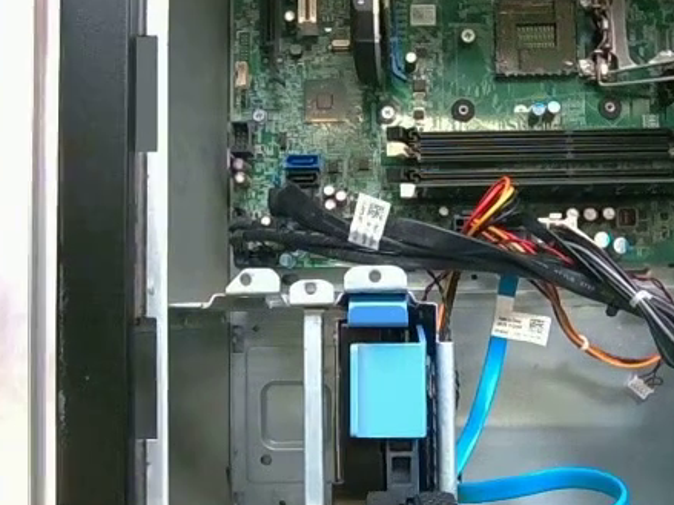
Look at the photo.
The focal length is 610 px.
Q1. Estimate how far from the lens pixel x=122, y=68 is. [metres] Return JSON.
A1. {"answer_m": 0.163}

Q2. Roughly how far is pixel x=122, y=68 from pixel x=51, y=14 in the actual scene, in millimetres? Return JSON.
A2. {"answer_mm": 241}

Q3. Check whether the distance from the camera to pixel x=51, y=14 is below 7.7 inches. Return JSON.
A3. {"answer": false}

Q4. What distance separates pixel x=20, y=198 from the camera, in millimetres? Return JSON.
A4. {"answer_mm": 351}

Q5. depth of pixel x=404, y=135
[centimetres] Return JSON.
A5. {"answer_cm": 29.9}

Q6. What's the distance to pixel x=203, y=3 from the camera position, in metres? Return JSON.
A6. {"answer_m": 0.281}

